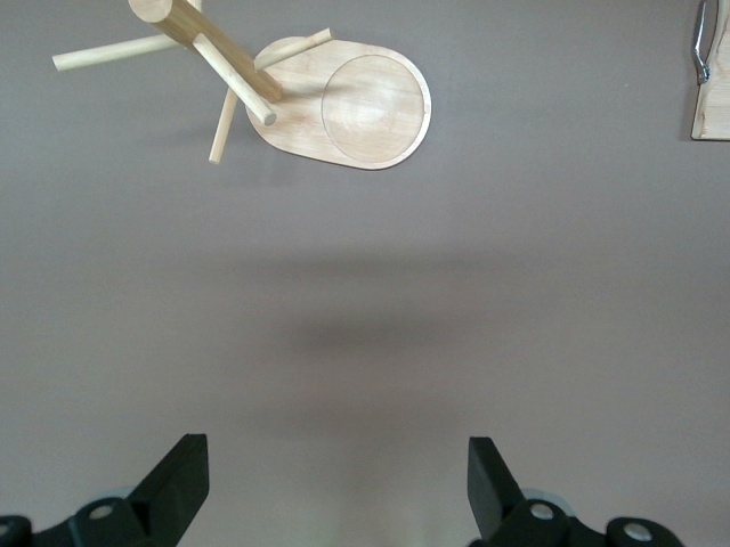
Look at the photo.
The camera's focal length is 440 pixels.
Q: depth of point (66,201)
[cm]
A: 54.7 centimeters
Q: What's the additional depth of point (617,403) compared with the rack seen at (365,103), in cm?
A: 9.3 centimeters
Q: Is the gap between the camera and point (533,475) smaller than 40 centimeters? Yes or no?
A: no
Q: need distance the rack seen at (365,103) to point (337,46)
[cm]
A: 6.8 centimeters
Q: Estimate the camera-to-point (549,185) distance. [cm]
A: 53.4 centimeters
